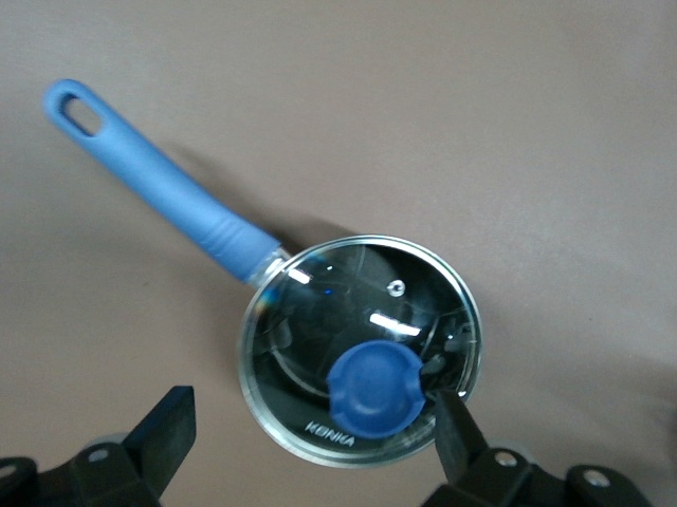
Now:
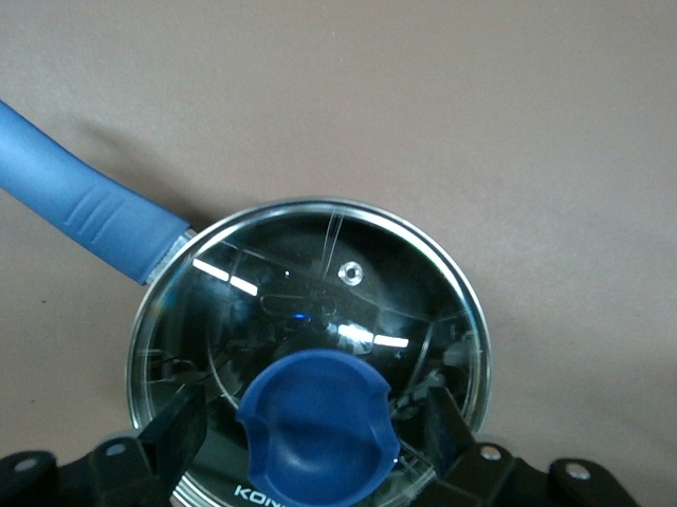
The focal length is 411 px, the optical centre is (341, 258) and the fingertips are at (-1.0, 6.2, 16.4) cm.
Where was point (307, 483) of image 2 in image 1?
[366, 420]
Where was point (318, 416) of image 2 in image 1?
[375, 381]
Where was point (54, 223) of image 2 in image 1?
[195, 241]
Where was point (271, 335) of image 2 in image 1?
[337, 325]
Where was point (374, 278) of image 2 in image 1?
[409, 290]
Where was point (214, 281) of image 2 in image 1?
[302, 287]
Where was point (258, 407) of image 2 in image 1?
[341, 373]
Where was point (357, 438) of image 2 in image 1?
[398, 396]
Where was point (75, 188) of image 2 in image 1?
[214, 220]
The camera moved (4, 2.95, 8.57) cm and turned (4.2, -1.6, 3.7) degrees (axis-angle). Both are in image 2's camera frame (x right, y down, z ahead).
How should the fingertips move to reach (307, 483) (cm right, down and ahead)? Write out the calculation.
Same point in image 1: (366, 420)
Lens distortion: small
Corrected for the turn = (366, 420) rotated by (-4.2, 1.6, -3.7) degrees = (390, 454)
Parallax in x = 390 - 307 = 83 px
Pixels from centre = 390 - 341 = 49 px
Depth = (focal length * move right - pixels from centre * move ahead) / parallax = (411 * 4 - 49 * 8.57) / 83 = (1644 - 419.93) / 83 = 1224.07 / 83 = 14.7 cm
Right of the camera = (x - centre x) * depth / focal length = (307 - 341) * 14.7 / 411 = -1.2 cm
Down from the camera = (y - centre y) * depth / focal length = (483 - 258) * 14.7 / 411 = 8.0 cm
From the fingertips = (right, down, depth) - fingertips = (-1.2, 8.0, 14.7) - (-1.0, 6.2, 16.4) = (-0.2, 1.8, -1.7) cm
Between the fingers? maybe
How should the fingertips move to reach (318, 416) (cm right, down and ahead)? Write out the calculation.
Same point in image 1: (375, 381)
Lens distortion: small
Corrected for the turn = (375, 381) rotated by (-4.2, 1.6, -3.7) degrees = (397, 412)
Parallax in x = 397 - 318 = 79 px
Pixels from centre = 397 - 341 = 56 px
Depth = (focal length * move right - pixels from centre * move ahead) / parallax = (411 * 4 - 56 * 8.57) / 79 = (1644 - 479.92) / 79 = 1164.08 / 79 = 14.7 cm
Right of the camera = (x - centre x) * depth / focal length = (318 - 341) * 14.7 / 411 = -0.8 cm
Down from the camera = (y - centre y) * depth / focal length = (416 - 258) * 14.7 / 411 = 5.7 cm
From the fingertips = (right, down, depth) - fingertips = (-0.8, 5.7, 14.7) - (-1.0, 6.2, 16.4) = (0.2, -0.5, -1.7) cm
Between the fingers? yes
